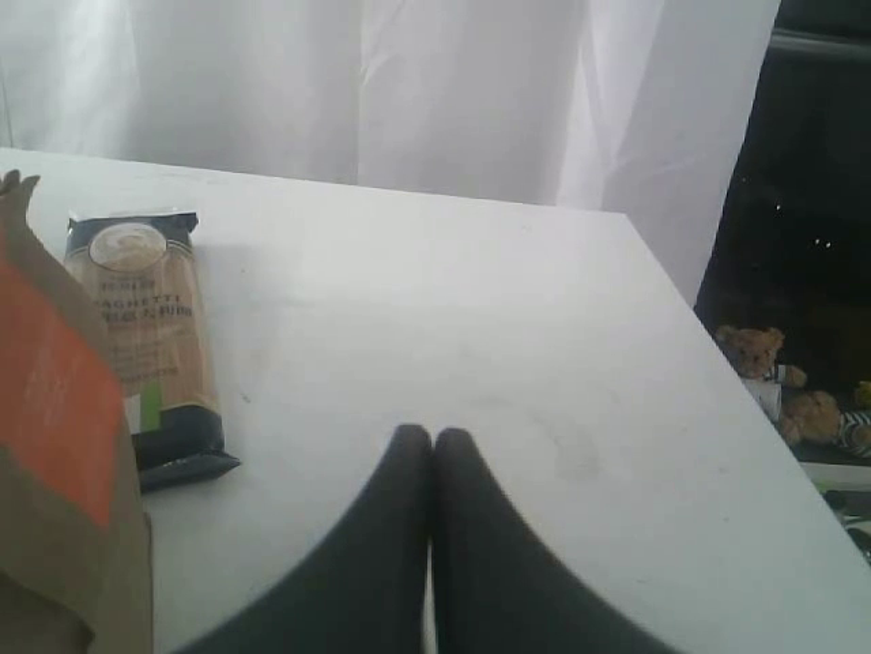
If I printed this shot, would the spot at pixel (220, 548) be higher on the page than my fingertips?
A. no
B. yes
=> A
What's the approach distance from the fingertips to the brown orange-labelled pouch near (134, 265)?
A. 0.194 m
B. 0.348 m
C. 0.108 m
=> B
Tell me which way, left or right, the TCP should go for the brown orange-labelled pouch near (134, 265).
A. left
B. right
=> A
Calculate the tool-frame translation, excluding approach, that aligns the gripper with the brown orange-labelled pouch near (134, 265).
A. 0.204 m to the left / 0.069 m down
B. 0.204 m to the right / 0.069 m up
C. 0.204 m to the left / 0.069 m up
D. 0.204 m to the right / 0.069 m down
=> A
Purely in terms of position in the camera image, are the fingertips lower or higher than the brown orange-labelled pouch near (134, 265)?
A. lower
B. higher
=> A
